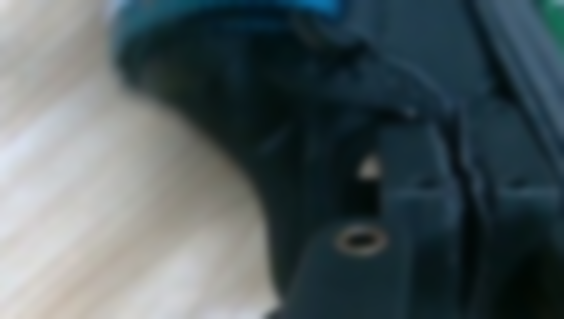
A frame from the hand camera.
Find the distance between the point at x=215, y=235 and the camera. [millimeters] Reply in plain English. About 157 mm from the camera.
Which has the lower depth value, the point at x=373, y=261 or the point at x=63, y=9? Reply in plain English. It's the point at x=373, y=261.
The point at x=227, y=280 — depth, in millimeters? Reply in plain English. Around 157 mm.
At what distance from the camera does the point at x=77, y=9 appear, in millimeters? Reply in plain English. That's 153 mm.
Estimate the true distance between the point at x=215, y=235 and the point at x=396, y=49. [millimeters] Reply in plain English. They're about 76 mm apart.
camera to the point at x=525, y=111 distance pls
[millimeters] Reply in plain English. That's 97 mm.
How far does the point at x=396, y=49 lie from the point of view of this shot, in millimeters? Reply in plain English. The point at x=396, y=49 sits about 101 mm away.
